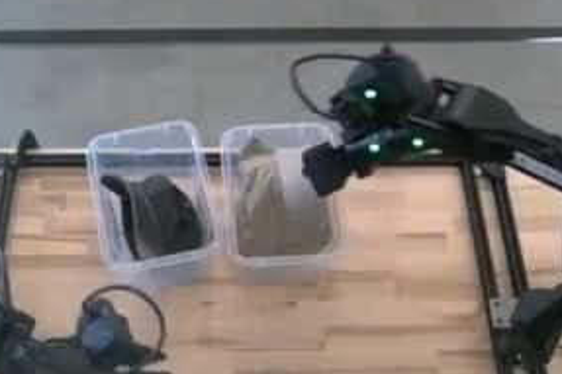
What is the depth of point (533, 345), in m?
0.92
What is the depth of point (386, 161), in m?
0.79
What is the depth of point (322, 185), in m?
0.78
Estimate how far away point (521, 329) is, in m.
0.92
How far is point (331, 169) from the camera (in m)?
0.78
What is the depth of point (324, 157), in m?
0.78
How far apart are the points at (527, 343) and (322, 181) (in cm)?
41.7
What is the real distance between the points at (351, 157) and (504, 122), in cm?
19.6
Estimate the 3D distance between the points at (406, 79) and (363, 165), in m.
0.14
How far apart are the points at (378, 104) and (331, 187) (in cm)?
11.4
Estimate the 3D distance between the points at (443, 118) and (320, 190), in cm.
17.3
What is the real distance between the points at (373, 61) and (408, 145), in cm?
10.9
